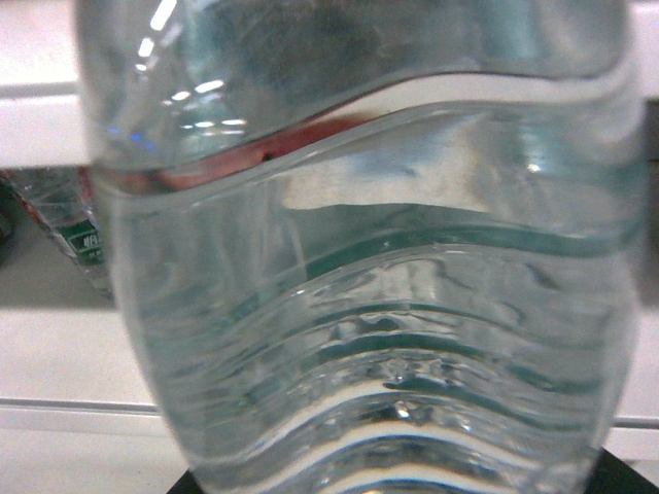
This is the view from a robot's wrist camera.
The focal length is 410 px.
- Checking: how far is the point at (73, 344) from the point at (53, 183) in cm?
- Approximately 17.5 cm.
- Checking: how far is the point at (625, 428) from the point at (70, 183) in cm?
- Approximately 49.7 cm.
- Checking: how far is the point at (83, 363) from the point at (69, 205) in cm?
- Approximately 16.1 cm.
- Give me the depth of the point at (69, 205). Give it in cm.
- Estimated at 36.9 cm.
- How far away does the point at (70, 183) sit from the point where this was shot in cm?
- Depth: 35.8 cm.
- Looking at this photo, what's the depth of the point at (625, 428) in cm?
- 31.6 cm from the camera.
- Which of the point at (28, 187) and the point at (73, 344) is at the greater distance from the camera?
- The point at (73, 344) lies farther out.
- distance from camera to the point at (53, 183) in cm?
- Approximately 35.7 cm.
